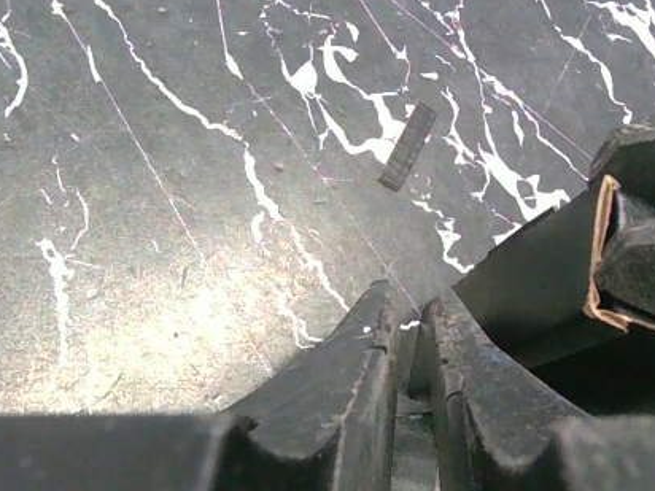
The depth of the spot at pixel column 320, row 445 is seven centimetres.
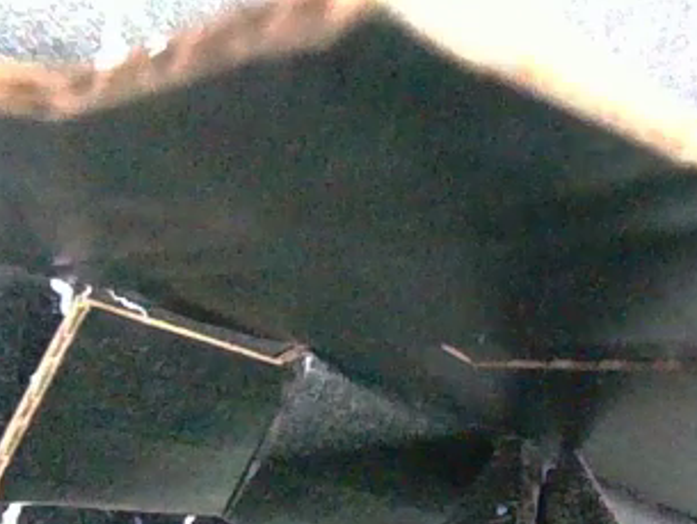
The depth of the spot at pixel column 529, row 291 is nine centimetres.
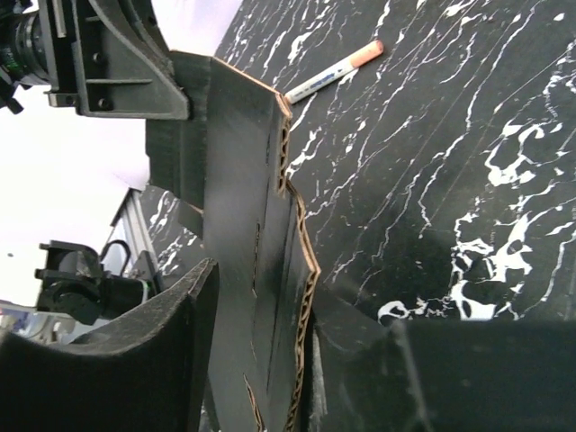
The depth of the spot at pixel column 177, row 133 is twenty-six centimetres.
